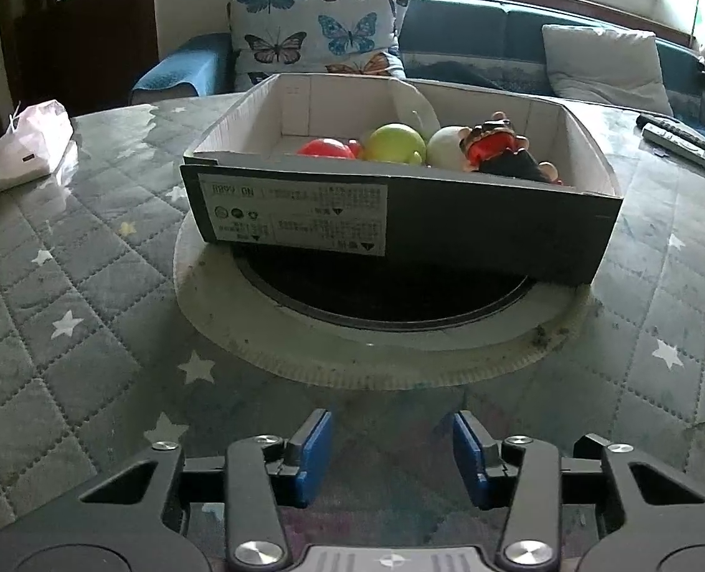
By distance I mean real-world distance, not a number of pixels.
Distance of the point at [122, 302] relative to the point at [619, 17]? -> 2.761m
Tell me how far into the scene the point at [122, 302] sits, measured from the camera. -> 0.274m
i need the depth for the point at [498, 210] -> 0.257m
Depth difference? the point at [619, 17] vs. the point at [611, 279]. -> 1.636m
The point at [570, 51] is how far from the camera? -> 1.664m
How much distance separates the camera from the point at [72, 7]? -> 1.683m
How far is the point at [340, 338] from where the picture was taken? -> 0.254m
I want to know how far the point at [611, 279] is from the point at [570, 51]. -> 1.868m
